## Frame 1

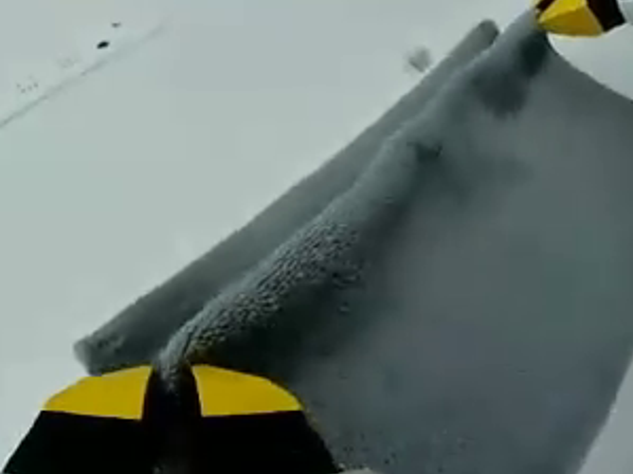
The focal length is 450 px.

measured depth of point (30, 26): 35 centimeters
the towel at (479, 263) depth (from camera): 19 centimeters
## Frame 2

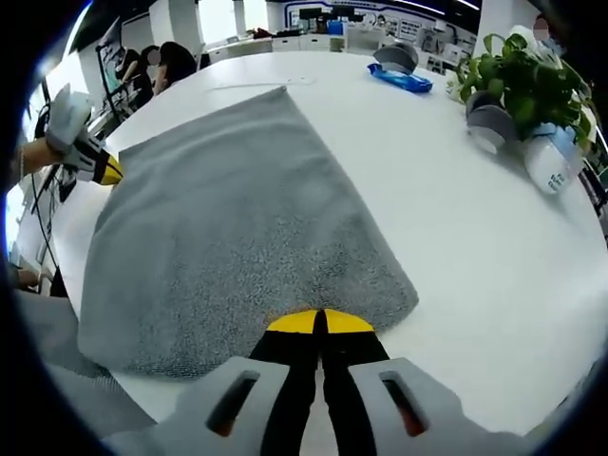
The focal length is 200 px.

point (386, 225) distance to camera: 16 centimeters
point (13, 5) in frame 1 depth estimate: 39 centimeters
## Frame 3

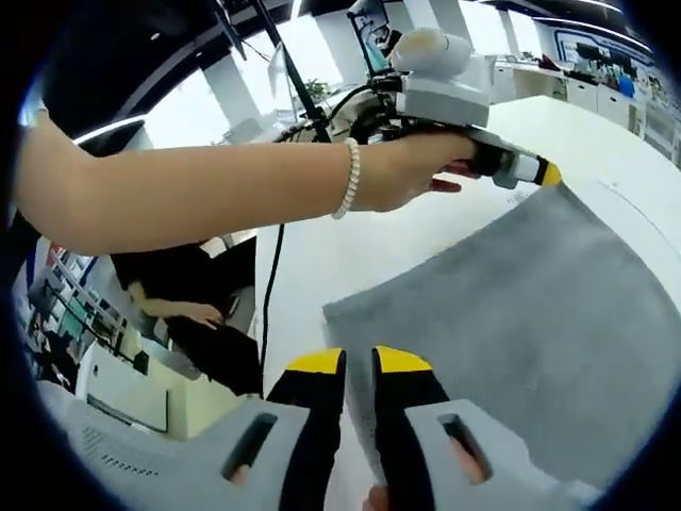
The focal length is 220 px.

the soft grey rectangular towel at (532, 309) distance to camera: 15 centimeters
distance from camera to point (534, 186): 24 centimeters
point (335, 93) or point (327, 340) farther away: point (335, 93)
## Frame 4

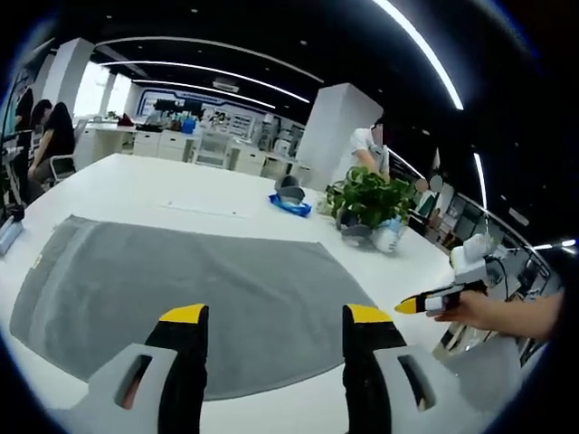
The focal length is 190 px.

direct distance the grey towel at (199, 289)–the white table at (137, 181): 54 centimeters
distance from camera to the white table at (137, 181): 53 centimeters
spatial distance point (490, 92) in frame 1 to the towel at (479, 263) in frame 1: 12 centimeters
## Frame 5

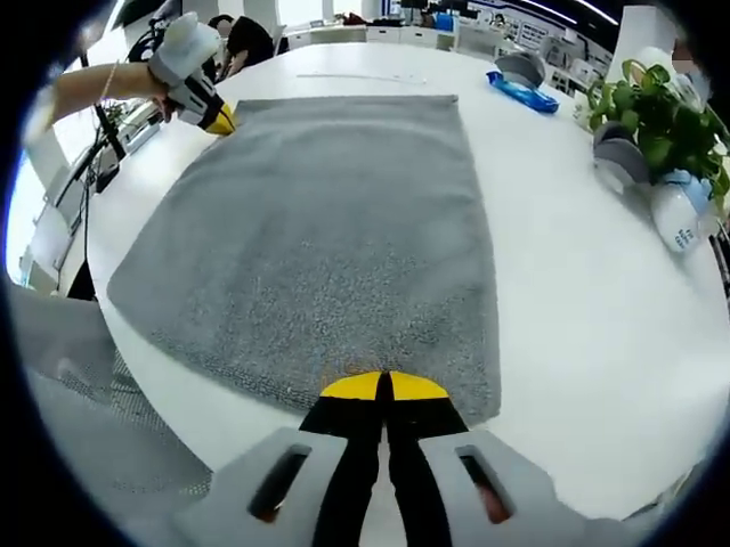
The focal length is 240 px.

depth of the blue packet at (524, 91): 33 centimeters
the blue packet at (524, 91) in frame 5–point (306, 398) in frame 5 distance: 60 centimeters
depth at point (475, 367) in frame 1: 17 centimeters
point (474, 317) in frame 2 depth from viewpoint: 11 centimeters
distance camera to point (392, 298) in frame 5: 14 centimeters
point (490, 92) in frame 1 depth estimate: 25 centimeters
